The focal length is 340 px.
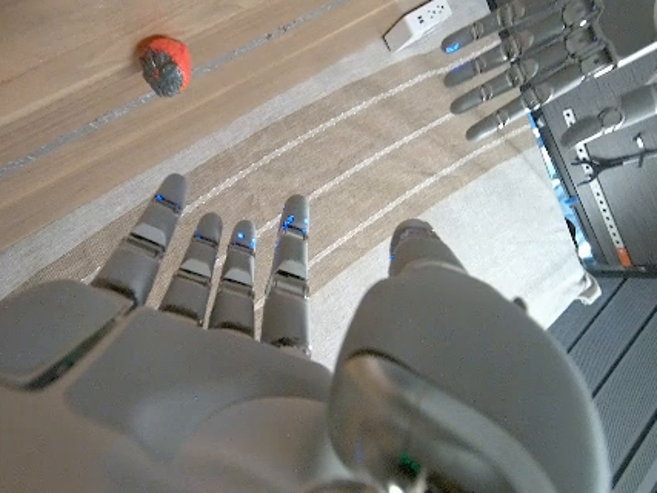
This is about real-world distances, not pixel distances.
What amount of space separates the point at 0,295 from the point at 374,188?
2.350 feet

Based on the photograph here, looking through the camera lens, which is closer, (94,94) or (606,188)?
(94,94)

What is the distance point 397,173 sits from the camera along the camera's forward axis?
82.0 cm

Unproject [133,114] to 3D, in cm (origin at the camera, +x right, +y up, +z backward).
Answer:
(-22.4, 13.9, -36.3)

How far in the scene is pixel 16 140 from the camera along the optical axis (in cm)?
26.3

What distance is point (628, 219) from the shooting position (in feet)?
6.053

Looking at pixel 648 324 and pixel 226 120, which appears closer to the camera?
pixel 226 120

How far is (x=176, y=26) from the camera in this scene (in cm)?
27.8

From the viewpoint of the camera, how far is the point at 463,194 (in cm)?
90.4

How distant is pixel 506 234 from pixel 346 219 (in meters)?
0.464

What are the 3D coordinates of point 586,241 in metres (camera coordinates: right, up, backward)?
(1.312, 0.025, -1.996)

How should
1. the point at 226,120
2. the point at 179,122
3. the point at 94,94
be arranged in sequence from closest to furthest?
the point at 94,94
the point at 179,122
the point at 226,120

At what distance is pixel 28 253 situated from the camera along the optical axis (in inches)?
19.12

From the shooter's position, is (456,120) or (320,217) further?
(456,120)

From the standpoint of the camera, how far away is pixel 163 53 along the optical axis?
26.6 centimetres

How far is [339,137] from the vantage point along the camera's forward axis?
0.757 m

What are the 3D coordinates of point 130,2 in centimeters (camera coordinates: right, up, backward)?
(-13.8, 15.6, -22.0)

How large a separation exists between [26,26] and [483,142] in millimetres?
958

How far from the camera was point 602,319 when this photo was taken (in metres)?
1.770

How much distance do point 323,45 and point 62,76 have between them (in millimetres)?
457

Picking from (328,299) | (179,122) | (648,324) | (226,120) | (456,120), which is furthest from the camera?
(648,324)

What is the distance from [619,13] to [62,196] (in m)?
0.616

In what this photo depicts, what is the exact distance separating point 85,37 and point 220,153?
42.1 cm
